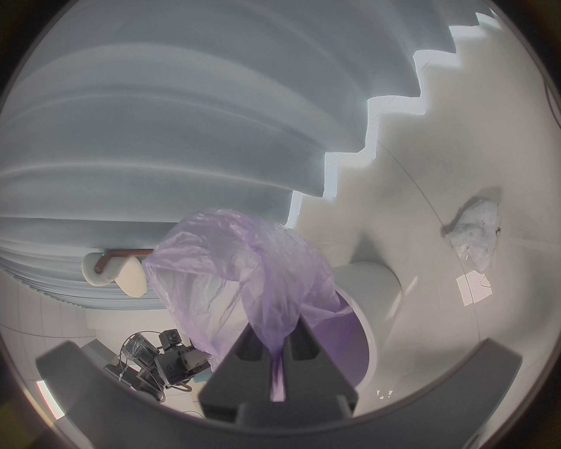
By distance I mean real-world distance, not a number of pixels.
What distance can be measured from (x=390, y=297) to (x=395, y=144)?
34.3 cm

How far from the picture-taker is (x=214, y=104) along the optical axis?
22.2 cm

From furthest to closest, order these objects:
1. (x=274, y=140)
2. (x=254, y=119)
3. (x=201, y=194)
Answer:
(x=201, y=194) > (x=274, y=140) > (x=254, y=119)

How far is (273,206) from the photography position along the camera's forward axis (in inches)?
21.50

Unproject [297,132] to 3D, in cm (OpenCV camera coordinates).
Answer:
(4.0, -21.5, 31.6)

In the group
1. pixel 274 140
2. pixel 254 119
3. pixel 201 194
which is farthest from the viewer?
pixel 201 194

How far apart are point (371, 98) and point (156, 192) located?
64.0cm

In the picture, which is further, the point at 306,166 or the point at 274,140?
the point at 306,166

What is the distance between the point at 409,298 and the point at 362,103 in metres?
0.473

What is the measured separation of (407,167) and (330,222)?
26.1 centimetres

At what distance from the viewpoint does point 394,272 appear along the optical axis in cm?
29.8

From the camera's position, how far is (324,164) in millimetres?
432

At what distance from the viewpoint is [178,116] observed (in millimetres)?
207

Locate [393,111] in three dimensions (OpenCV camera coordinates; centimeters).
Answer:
(29.1, -29.4, 27.4)

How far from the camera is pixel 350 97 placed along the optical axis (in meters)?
0.250

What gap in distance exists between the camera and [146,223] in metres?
0.418

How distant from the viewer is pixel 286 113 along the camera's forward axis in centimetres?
23.3

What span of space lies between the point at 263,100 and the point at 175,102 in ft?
0.558

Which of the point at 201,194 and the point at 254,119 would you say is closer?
the point at 254,119

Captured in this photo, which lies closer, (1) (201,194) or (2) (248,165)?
(2) (248,165)

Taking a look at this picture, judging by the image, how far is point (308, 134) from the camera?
313 millimetres

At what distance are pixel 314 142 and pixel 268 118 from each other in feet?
0.467

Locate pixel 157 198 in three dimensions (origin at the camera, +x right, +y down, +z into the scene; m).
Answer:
(-0.320, -0.071, 0.326)
